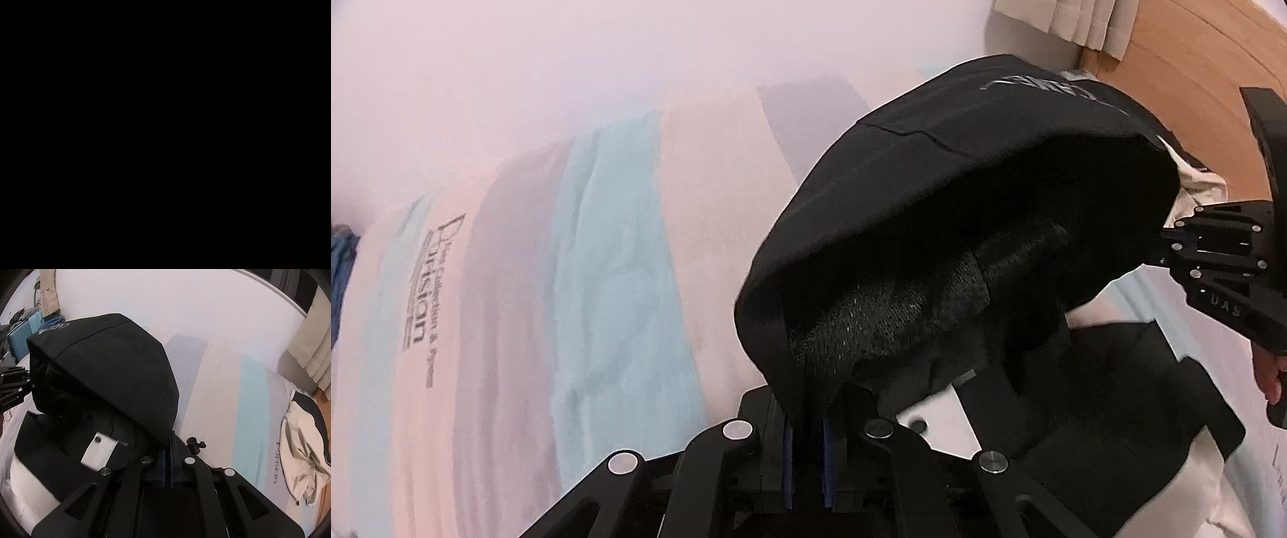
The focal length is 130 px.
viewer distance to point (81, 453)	20.7 centimetres
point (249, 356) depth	48.9 centimetres
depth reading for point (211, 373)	39.5 centimetres
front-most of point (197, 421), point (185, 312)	point (197, 421)
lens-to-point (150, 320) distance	54.1 centimetres
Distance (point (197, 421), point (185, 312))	48.7 centimetres
